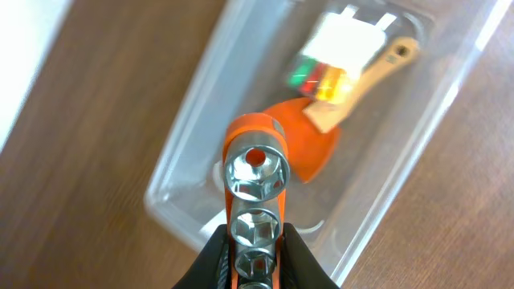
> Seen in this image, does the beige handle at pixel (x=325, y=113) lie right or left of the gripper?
right
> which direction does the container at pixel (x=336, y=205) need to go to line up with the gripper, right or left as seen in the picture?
left
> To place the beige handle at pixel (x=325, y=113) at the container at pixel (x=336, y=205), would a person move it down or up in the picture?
down
